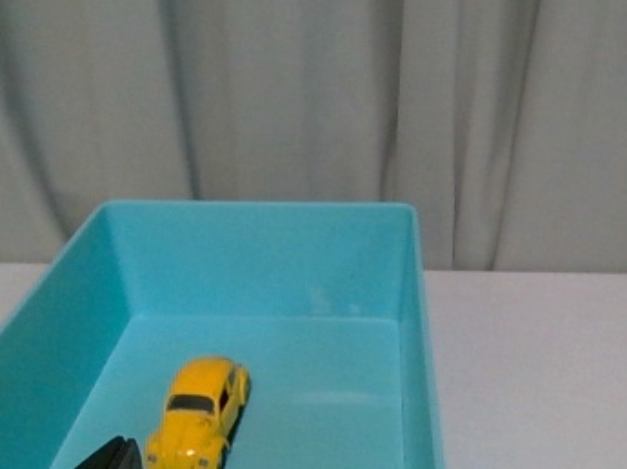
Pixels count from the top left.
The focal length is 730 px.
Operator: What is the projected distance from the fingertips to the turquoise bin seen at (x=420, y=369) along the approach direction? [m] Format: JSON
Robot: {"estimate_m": 0.225}
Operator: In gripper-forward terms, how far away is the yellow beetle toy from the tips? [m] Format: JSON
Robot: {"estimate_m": 0.251}
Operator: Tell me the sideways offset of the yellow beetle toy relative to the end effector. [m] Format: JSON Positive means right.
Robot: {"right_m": -0.100}
